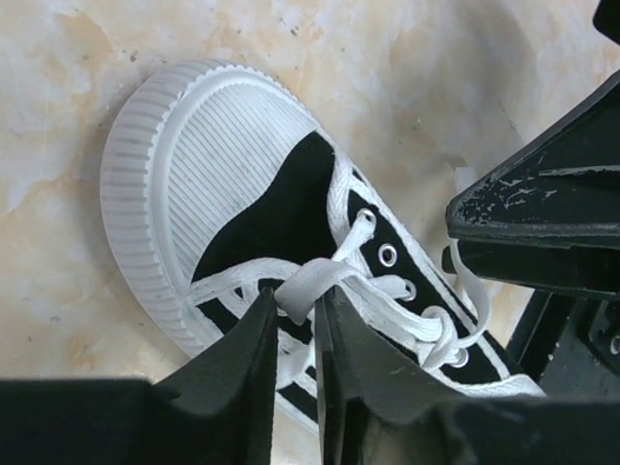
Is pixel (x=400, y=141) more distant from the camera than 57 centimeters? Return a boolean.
false
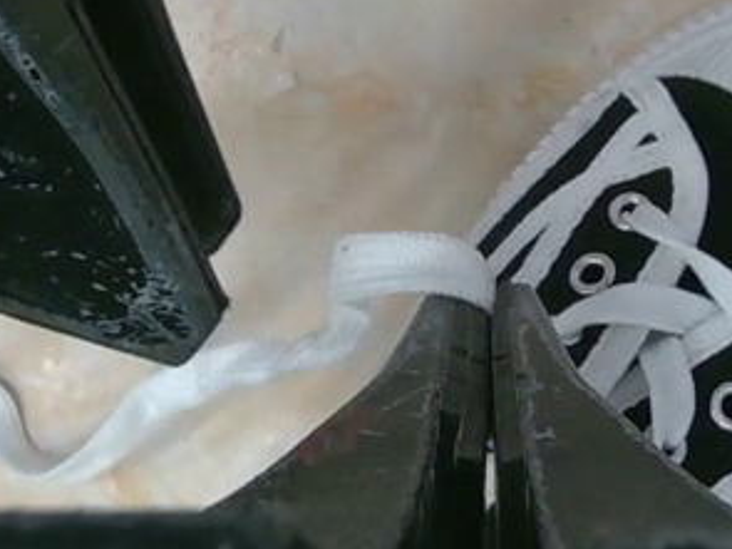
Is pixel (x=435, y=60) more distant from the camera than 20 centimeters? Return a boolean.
true
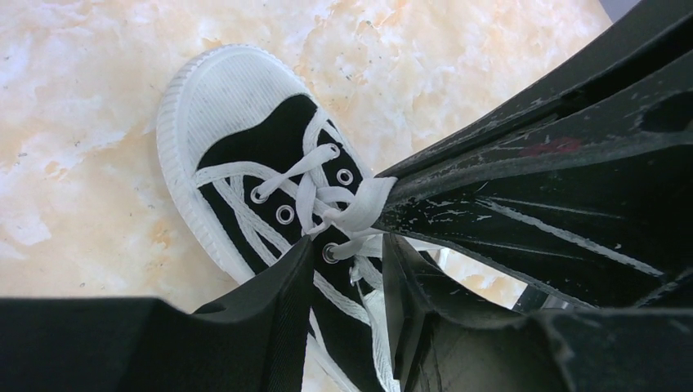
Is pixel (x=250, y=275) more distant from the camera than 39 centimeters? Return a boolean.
false
